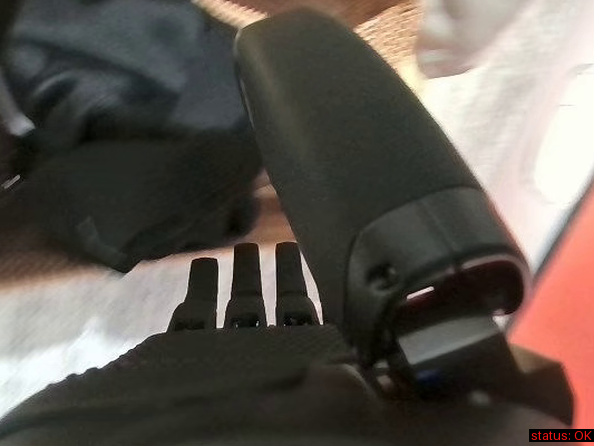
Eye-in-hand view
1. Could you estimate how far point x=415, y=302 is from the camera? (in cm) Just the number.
5.7
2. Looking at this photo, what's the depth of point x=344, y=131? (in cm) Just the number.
6.5
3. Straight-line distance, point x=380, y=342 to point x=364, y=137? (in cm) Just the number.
3.6
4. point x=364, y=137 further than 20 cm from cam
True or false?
False
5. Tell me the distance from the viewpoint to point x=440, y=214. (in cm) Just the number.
5.5
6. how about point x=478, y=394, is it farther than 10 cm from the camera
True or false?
False
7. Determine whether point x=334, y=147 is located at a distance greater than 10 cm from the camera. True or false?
False
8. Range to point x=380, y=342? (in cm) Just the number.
5.8
